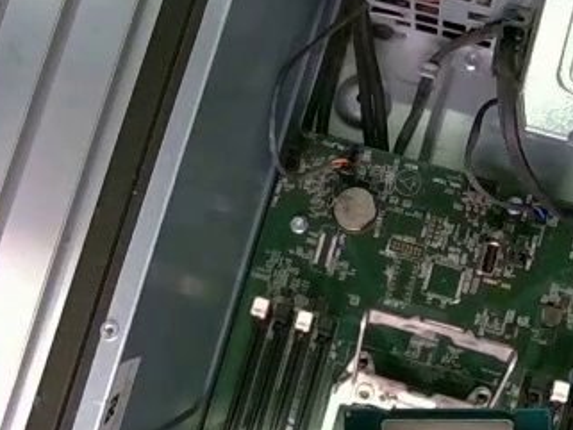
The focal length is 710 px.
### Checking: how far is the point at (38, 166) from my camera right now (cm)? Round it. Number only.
39

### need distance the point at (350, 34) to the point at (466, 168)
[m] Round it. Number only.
0.09

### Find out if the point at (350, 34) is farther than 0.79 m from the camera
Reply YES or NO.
NO

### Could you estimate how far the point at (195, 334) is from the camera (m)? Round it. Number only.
0.29

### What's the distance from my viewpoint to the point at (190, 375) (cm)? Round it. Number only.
30

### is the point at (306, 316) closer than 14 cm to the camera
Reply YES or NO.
NO

